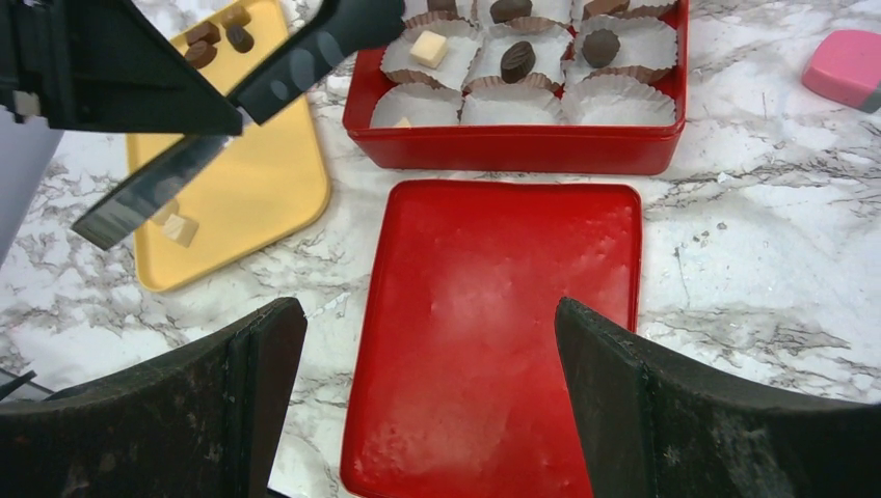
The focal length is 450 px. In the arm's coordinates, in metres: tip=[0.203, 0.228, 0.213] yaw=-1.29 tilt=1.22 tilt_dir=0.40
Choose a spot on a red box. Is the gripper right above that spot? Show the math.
Red box: pixel (539, 149)
Where the gripper would land: (520, 361)
Gap right in the image ≈ 0.029 m
Gap up in the image ≈ 0.146 m
Image right, in the arm's axes = (cos(yaw), sin(yaw)) = (cos(-1.29), sin(-1.29)) = (0.277, -0.961)
Image up, in the arm's axes = (-sin(yaw), cos(yaw)) = (0.961, 0.277)
Move = gap right × image right + gap up × image up = 0.029 × (0.277, -0.961) + 0.146 × (0.961, 0.277) = (0.148, 0.013) m
New position = tip + move = (0.203, 0.228) + (0.148, 0.013) = (0.351, 0.241) m
Distance to move = √(0.148² + 0.013²) = 0.149 m
Lined up (within 0.02 m)? 0.149 ≥ 0.02, so no
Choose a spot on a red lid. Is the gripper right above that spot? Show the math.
Red lid: pixel (460, 422)
Where the gripper would land: (520, 361)
Gap right in the image ≈ -0.045 m
Gap up in the image ≈ -0.042 m
Image right, in the arm's axes = (cos(yaw), sin(yaw)) = (cos(-1.29), sin(-1.29)) = (0.277, -0.961)
Image up, in the arm's axes = (-sin(yaw), cos(yaw)) = (0.961, 0.277)
Move = gap right × image right + gap up × image up = -0.045 × (0.277, -0.961) + (-0.042) × (0.961, 0.277) = (-0.053, 0.032) m
New position = tip + move = (0.203, 0.228) + (-0.053, 0.032) = (0.150, 0.260) m
Distance to move = √((-0.053)² + 0.032²) = 0.062 m
Lined up (within 0.02 m)? 0.062 ≥ 0.02, so no
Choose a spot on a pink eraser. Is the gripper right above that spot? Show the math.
Pink eraser: pixel (843, 72)
Where the gripper would land: (520, 361)
Gap right in the image ≈ 0.232 m
Gap up in the image ≈ 0.180 m
Image right, in the arm's axes = (cos(yaw), sin(yaw)) = (cos(-1.29), sin(-1.29)) = (0.277, -0.961)
Image up, in the arm's axes = (-sin(yaw), cos(yaw)) = (0.961, 0.277)
Move = gap right × image right + gap up × image up = 0.232 × (0.277, -0.961) + 0.180 × (0.961, 0.277) = (0.237, -0.173) m
New position = tip + move = (0.203, 0.228) + (0.237, -0.173) = (0.440, 0.055) m
Distance to move = √(0.237² + (-0.173)²) = 0.293 m
Lined up (within 0.02 m)? 0.293 ≥ 0.02, so no
